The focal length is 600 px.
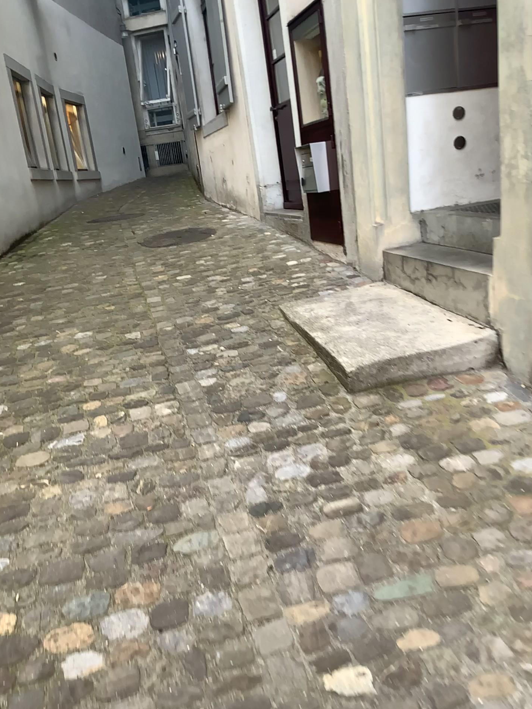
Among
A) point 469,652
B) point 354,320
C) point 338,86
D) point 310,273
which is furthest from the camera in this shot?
point 310,273

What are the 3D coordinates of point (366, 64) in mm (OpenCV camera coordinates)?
(536, -1556, 3170)

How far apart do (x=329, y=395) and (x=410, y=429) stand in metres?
0.38

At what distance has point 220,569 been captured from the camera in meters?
1.64

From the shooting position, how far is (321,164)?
3964mm

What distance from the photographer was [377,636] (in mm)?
1411

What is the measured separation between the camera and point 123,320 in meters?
3.49

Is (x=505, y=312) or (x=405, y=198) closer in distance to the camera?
(x=505, y=312)

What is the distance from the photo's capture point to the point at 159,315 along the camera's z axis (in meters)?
3.50

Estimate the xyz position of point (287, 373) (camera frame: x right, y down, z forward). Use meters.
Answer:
(0.10, 0.08, 2.59)

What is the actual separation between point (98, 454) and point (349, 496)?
3.07ft

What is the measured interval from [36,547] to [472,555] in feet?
4.06

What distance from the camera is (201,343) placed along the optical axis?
3013mm

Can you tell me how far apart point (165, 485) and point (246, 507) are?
1.00ft

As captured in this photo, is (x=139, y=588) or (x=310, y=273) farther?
(x=310, y=273)

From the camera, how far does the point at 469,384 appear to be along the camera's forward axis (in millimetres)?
2365

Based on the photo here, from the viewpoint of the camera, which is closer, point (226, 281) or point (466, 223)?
point (466, 223)

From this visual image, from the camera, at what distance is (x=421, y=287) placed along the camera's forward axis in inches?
118

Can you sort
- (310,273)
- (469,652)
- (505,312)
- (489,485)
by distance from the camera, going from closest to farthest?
(469,652) → (489,485) → (505,312) → (310,273)

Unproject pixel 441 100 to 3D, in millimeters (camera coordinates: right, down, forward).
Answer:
(981, -1422, 3314)

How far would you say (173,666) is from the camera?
1.38m

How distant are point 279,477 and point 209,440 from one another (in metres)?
0.35

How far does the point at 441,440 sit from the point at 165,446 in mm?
988
